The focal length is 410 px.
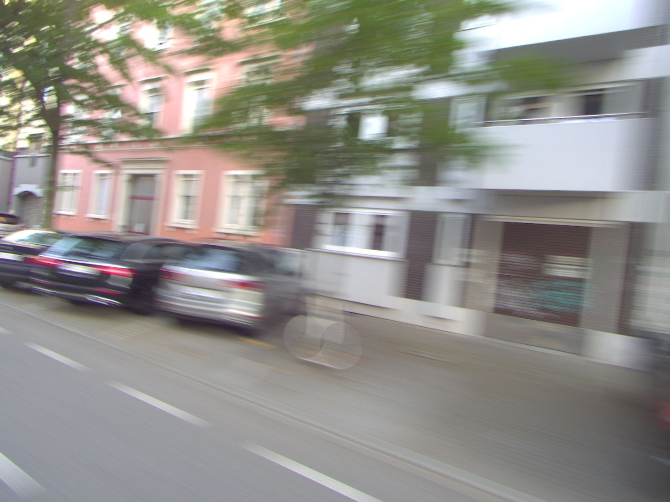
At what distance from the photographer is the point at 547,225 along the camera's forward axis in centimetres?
914

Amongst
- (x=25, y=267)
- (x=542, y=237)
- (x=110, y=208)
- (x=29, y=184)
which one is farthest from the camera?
(x=29, y=184)

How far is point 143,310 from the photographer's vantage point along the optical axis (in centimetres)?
760

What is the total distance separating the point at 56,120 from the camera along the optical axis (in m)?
11.1

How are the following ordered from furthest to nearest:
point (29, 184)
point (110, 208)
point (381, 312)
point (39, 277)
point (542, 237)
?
point (29, 184), point (110, 208), point (381, 312), point (542, 237), point (39, 277)

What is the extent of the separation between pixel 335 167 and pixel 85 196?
16.7 meters

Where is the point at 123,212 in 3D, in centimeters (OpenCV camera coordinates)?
(-896, -155, 1761)

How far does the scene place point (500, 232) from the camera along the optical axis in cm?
964

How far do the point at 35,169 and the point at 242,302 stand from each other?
21.6 metres

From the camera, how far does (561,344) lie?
8795mm

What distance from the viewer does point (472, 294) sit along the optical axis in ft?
32.1

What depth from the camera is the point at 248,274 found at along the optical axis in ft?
22.0

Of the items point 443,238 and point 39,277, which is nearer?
point 39,277

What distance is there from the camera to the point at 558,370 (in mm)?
7380

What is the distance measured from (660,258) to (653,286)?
0.53 m

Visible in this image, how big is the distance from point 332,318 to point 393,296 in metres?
4.51

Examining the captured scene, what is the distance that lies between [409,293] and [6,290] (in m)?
9.13

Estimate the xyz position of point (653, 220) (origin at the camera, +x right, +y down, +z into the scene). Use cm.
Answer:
(626, -58, 812)

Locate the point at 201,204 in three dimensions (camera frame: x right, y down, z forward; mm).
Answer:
(-4821, -1603, 14988)

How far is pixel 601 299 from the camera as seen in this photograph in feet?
27.8

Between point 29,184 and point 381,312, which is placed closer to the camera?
point 381,312

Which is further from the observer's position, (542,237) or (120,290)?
(542,237)

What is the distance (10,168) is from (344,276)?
24.2 meters
